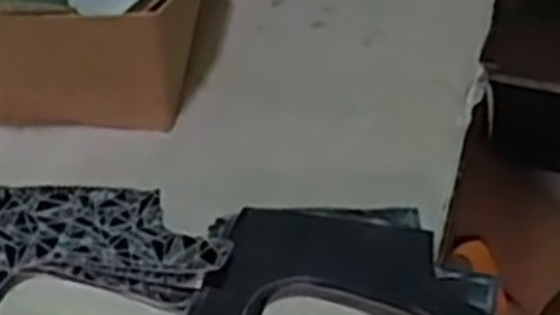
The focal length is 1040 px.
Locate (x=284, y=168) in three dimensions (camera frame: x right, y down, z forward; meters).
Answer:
(0.003, 0.008, 0.756)

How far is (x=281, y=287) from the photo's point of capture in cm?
66.6

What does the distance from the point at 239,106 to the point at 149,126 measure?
69 millimetres

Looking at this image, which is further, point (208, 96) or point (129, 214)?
point (208, 96)

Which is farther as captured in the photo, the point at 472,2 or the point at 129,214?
the point at 472,2

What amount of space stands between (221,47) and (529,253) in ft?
2.815

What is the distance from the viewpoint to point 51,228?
2.257 ft

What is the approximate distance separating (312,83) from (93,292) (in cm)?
24.9

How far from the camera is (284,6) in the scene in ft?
2.867

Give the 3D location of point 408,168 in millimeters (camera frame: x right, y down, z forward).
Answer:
(91, 8, 740)

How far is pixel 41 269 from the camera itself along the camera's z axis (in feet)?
2.205

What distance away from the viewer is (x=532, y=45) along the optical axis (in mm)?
1471

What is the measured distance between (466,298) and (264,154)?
0.191 metres

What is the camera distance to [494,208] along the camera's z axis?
1575 millimetres

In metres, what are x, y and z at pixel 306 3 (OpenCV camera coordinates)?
(0.022, -0.129, 0.873)

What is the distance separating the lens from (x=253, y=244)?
687 mm

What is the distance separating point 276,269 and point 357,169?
0.363ft

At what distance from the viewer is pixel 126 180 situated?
72.1 centimetres

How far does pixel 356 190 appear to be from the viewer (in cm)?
73.0

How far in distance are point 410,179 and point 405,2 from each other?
0.592 ft
